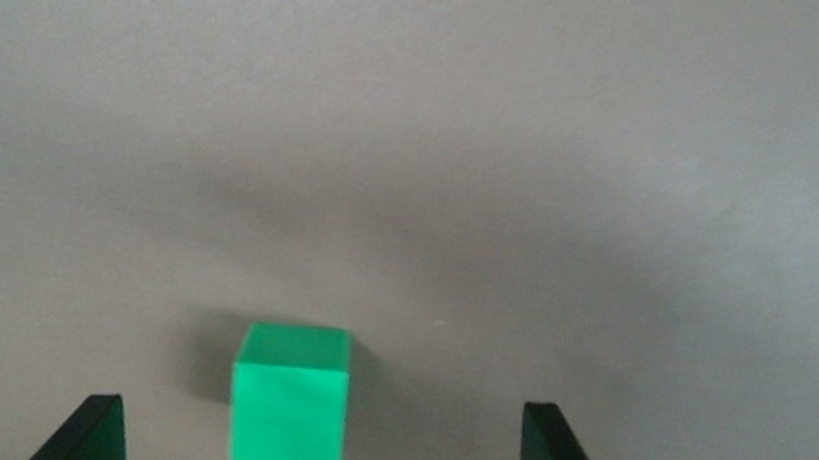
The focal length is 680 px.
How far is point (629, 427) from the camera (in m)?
0.23
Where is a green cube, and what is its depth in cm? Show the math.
Position in the image: (293, 368)
Edges: (233, 391), (346, 401)
Size in the image = √((346 − 233)² + (401 − 391)²) = 113 px
Actual size ≈ 3.3 cm
Depth = focal length × actual size / size in the image = 680 × 3.3 / 113 = 19.9 cm
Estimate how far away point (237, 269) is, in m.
0.22
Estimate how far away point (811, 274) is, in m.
0.22
